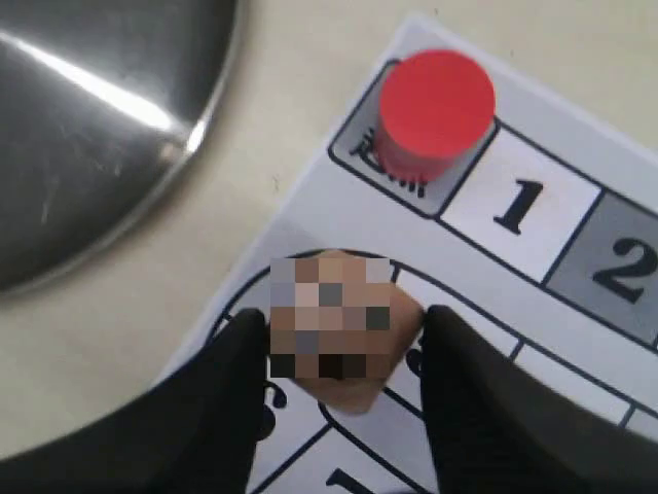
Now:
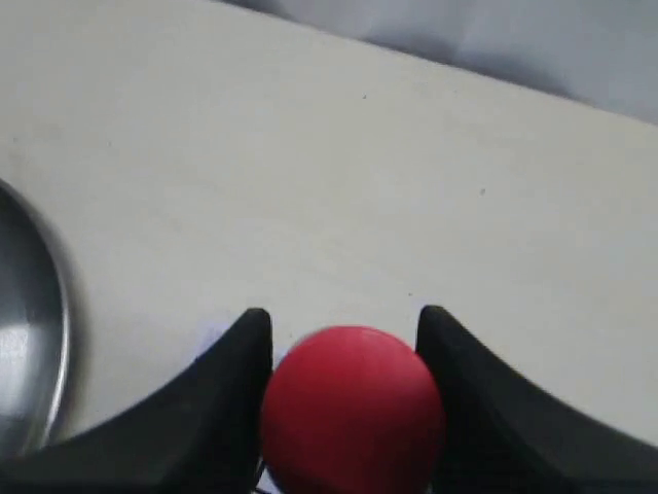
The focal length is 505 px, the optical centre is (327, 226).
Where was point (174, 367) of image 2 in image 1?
[364, 65]
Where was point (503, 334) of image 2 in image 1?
out of view
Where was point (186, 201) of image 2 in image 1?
out of view
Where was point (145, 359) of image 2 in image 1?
[331, 48]
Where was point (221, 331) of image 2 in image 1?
[427, 31]
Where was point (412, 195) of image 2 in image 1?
out of view
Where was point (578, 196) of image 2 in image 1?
out of view
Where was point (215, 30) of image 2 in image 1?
out of view
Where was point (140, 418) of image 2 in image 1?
on the gripper
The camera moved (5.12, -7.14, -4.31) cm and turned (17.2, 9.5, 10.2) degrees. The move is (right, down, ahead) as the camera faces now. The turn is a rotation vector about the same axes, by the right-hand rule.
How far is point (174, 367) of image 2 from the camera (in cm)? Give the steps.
Same point in image 1: (364, 65)
Lens distortion: small
Corrected for the turn = (364, 65) rotated by (-17.2, -9.5, -10.2) degrees = (265, 224)
Disparity in y = 224 − 367 = -143 px
Pixels from centre = 224 − 226 = -2 px
Depth = (focal length × move down − pixels from centre × move ahead) / disparity = (505 × (-7.14) − (-2) × (-4.31)) / (-143) = (-3605.7 − 8.62) / (-143) = -3614.32 / (-143) = 25.3 cm
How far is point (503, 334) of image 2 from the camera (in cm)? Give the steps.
Same point in image 1: out of view, so can't triangulate
Depth by eye ≈ 27.5 cm
